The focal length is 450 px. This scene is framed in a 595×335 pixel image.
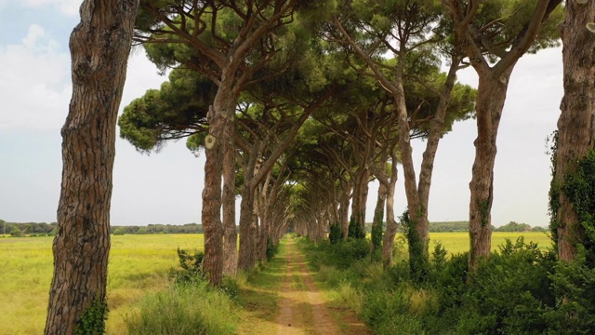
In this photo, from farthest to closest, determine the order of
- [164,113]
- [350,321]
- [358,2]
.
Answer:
1. [164,113]
2. [358,2]
3. [350,321]

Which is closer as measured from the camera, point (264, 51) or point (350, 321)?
point (350, 321)

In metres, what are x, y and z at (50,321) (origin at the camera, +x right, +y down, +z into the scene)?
(-2.51, 1.57, 4.63)

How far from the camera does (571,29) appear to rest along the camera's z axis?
595 centimetres

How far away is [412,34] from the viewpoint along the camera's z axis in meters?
14.7

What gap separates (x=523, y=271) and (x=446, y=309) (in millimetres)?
2645

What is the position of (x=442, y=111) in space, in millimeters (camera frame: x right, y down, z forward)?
(4099, -1585, 12805)

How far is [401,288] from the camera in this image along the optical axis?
36.8 feet

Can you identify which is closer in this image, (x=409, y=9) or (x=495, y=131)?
(x=495, y=131)

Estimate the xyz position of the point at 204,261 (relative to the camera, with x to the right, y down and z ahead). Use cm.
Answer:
(-223, 228, 1096)

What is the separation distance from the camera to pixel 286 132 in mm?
22922

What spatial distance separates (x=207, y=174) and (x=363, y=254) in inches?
517

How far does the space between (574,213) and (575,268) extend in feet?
2.96

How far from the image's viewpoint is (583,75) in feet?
19.0

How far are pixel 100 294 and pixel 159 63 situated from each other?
39.3 ft

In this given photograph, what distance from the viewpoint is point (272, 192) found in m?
30.1

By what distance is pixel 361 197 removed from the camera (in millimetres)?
26062

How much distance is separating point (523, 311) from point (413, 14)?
10865 millimetres

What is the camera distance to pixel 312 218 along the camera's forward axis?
200 feet

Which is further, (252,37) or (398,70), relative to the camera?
(398,70)

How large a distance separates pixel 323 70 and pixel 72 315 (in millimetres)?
13106

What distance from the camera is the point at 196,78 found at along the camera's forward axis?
1692 cm

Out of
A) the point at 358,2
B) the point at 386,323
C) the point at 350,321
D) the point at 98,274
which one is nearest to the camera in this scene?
the point at 98,274
